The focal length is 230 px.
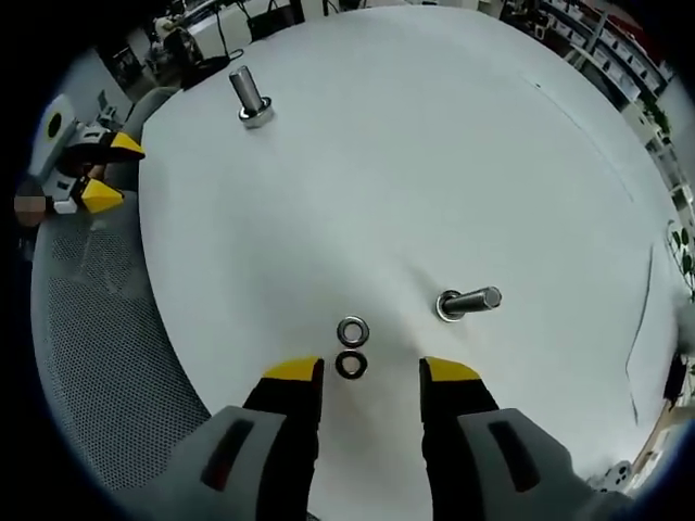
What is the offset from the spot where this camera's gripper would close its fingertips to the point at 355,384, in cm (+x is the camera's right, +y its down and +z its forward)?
(-1.5, 2.3, 0.1)

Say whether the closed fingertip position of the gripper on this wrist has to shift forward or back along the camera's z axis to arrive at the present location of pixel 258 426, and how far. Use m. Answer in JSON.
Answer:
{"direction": "back", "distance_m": 0.073}

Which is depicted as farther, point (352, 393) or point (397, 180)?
point (397, 180)

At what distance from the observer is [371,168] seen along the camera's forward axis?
167mm

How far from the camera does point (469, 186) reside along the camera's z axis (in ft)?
0.526

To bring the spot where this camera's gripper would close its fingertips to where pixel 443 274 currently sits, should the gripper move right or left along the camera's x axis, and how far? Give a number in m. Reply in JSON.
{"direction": "right", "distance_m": 0.043}

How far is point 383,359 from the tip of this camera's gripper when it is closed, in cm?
0.8

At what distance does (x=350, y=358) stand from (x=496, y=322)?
0.101m

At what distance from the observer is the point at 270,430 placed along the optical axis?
5.4 centimetres

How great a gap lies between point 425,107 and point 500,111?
9.9cm

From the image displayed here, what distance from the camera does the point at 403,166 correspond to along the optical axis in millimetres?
166

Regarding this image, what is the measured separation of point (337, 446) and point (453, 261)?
0.151 metres

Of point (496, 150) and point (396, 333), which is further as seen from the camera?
point (496, 150)

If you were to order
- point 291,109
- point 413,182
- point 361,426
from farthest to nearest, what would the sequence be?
point 291,109 → point 413,182 → point 361,426

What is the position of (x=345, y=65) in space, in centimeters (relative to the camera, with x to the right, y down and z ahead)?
(-2.0, -25.0, 21.6)

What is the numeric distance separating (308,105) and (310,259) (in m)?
0.166

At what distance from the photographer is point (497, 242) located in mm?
148

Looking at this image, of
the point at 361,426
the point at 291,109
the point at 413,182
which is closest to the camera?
the point at 361,426

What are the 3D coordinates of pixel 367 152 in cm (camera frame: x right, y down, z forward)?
(0.5, -8.7, 17.2)

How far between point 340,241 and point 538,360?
17.5 cm

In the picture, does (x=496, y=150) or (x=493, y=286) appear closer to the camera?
(x=493, y=286)

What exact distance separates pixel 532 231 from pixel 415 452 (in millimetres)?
190

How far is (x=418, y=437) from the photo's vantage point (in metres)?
0.116

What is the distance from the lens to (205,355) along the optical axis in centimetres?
13.5

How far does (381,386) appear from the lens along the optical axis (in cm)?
12.7

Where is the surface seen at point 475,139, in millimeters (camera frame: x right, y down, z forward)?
(106, -113, 174)

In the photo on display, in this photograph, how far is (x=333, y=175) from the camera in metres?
0.167
